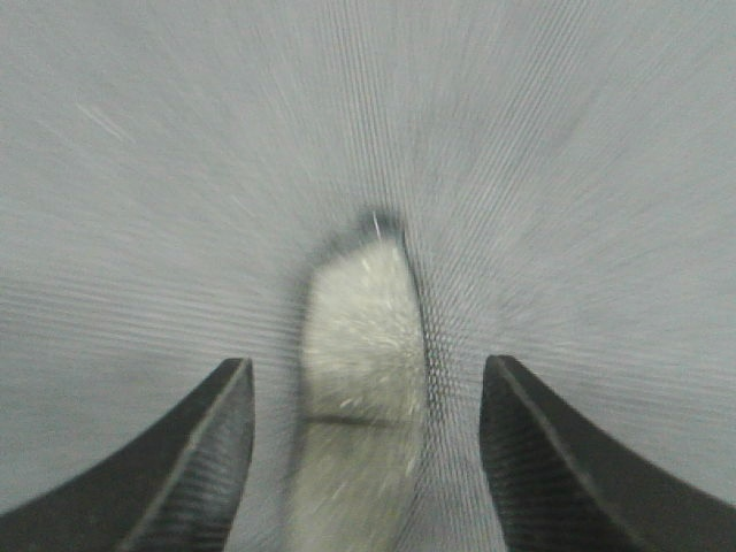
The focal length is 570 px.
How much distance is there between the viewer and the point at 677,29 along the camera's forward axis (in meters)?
0.190

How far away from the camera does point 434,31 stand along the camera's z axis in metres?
0.191

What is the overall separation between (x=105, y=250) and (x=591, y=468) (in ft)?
0.547

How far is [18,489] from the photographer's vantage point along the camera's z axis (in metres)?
0.191

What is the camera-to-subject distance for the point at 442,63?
19.1 cm

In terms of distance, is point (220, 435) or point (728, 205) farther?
point (728, 205)

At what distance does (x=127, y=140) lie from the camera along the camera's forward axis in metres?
0.191

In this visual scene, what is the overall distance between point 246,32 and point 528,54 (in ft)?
0.309

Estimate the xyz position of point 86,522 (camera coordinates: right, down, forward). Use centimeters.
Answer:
(-3.1, 2.9, 6.3)

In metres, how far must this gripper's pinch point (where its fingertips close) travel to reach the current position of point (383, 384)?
0.067

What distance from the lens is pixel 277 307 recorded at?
0.191 m

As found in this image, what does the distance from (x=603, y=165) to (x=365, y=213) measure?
0.081m

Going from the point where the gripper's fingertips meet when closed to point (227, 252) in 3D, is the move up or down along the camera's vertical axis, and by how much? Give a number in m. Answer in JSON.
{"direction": "up", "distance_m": 0.032}

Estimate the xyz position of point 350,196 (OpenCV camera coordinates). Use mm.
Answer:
(-5, -21, 191)

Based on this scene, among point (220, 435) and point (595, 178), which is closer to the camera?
point (220, 435)

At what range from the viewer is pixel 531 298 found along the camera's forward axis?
190 mm

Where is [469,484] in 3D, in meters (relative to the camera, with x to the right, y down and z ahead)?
(0.034, 0.075, 0.190)

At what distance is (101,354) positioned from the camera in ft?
0.627

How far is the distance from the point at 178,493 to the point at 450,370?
0.411 ft

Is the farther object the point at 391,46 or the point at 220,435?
the point at 391,46

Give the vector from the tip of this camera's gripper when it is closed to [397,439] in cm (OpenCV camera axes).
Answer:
(1.0, 3.0, 6.7)

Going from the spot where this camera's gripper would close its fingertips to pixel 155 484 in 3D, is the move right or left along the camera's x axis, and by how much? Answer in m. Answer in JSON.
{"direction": "left", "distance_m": 0.027}

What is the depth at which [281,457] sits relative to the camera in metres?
0.191

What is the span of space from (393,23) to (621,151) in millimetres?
87

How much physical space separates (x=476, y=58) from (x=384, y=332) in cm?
9.7
